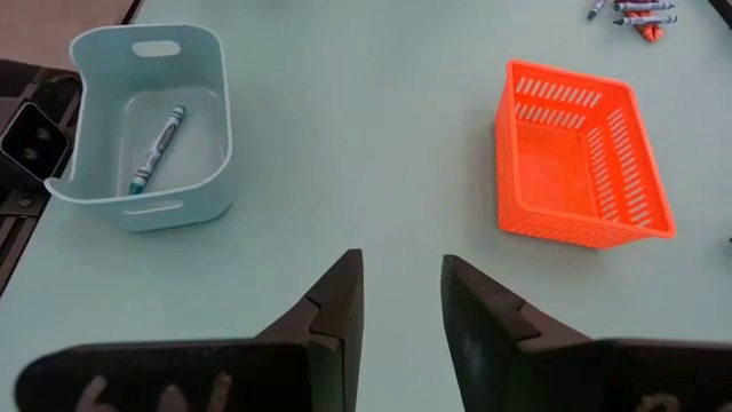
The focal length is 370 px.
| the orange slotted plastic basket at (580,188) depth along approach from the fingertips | 22 centimeters. |
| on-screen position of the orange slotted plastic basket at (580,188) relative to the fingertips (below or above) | Above. |
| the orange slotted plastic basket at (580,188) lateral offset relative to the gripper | Right 18 centimeters. |
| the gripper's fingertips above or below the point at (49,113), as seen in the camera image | Below. |
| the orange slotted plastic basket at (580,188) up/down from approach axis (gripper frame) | Down 5 centimeters. |
